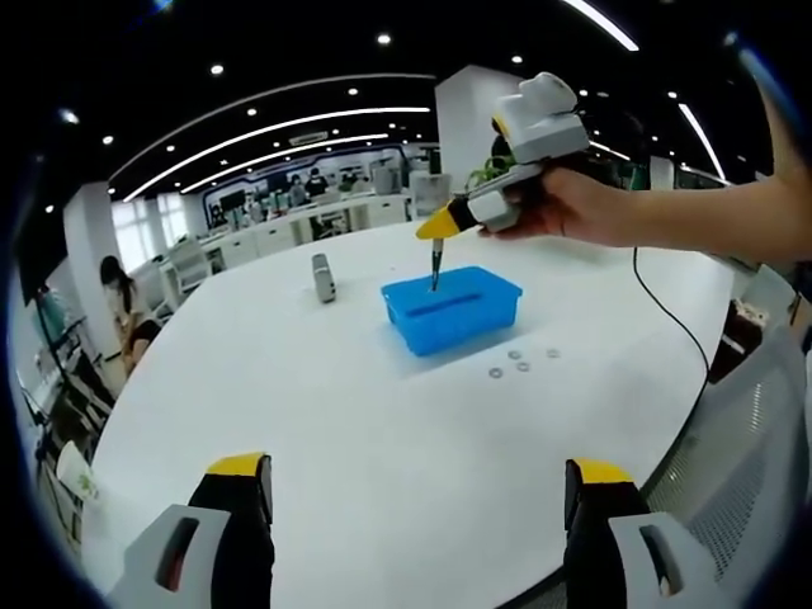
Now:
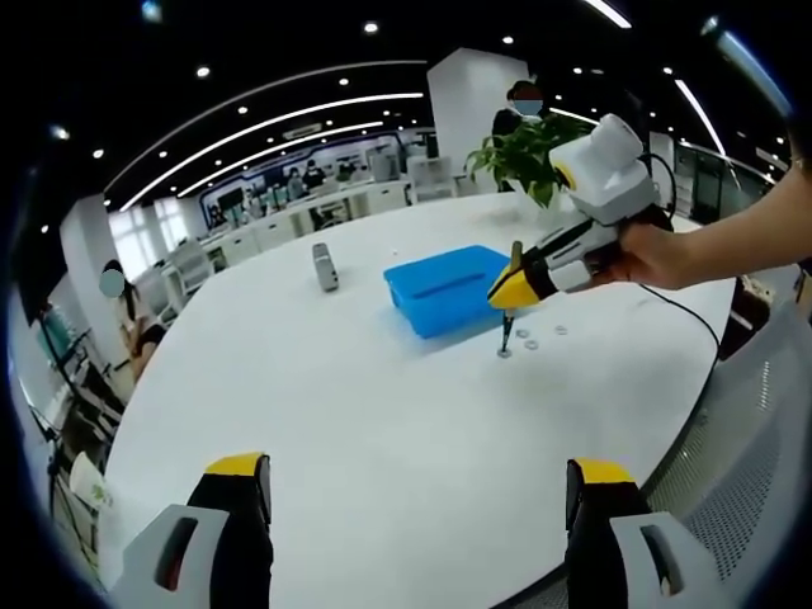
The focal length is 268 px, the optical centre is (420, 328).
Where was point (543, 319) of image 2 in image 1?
[535, 341]
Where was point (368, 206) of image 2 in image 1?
[368, 218]
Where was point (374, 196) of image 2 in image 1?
[375, 208]
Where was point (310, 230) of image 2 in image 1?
[309, 238]
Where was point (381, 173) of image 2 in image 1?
[383, 185]
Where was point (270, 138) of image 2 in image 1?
[277, 143]
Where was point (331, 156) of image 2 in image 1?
[335, 166]
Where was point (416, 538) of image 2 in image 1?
[403, 549]
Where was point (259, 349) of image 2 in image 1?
[254, 355]
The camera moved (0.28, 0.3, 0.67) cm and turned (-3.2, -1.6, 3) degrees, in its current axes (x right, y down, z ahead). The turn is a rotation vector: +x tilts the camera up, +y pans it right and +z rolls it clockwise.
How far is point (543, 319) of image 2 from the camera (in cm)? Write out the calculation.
Match in image 1: (535, 341)
Lens distortion: too large to triangulate
Depth ≈ 31.9 cm
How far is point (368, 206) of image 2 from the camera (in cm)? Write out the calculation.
Match in image 1: (368, 218)
Lens distortion: too large to triangulate
Depth ≈ 250.2 cm
